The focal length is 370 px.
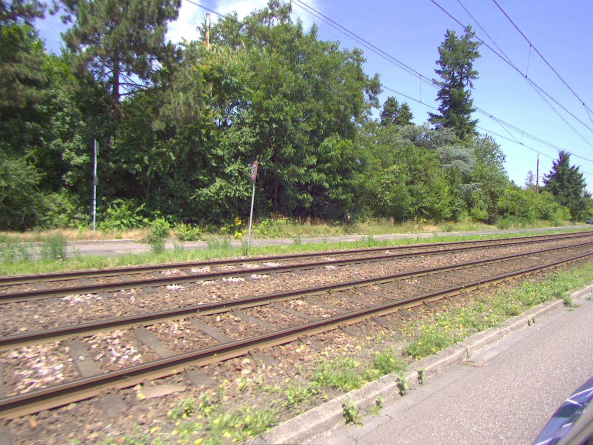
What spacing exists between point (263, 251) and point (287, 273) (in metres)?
3.12

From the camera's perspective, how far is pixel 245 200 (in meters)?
20.0

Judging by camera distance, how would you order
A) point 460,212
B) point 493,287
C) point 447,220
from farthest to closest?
point 460,212, point 447,220, point 493,287

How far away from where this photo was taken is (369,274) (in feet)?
29.3

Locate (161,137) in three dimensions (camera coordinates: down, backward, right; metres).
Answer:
(-4.11, -18.09, -6.73)

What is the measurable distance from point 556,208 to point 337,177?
55910 mm

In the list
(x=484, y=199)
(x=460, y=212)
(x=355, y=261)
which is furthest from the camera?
(x=484, y=199)

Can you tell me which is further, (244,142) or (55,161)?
(244,142)

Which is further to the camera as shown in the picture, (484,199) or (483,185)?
(483,185)

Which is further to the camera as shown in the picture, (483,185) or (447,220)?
(483,185)

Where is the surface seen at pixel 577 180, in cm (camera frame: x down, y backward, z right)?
(-851, -8023, 5938)

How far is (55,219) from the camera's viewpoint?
14400mm

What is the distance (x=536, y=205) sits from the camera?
53.4 m

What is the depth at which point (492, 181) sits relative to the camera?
4434cm

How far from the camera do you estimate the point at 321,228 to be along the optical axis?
23110 mm

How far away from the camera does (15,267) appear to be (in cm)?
751

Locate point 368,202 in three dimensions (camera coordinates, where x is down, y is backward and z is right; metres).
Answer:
(-1.51, -29.43, 5.73)

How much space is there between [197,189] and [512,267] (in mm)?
12451

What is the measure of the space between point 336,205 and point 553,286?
1876 centimetres

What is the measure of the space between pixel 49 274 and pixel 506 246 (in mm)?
18288

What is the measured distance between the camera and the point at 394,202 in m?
29.1

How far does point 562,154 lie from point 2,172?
9776cm

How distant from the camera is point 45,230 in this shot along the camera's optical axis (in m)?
14.3
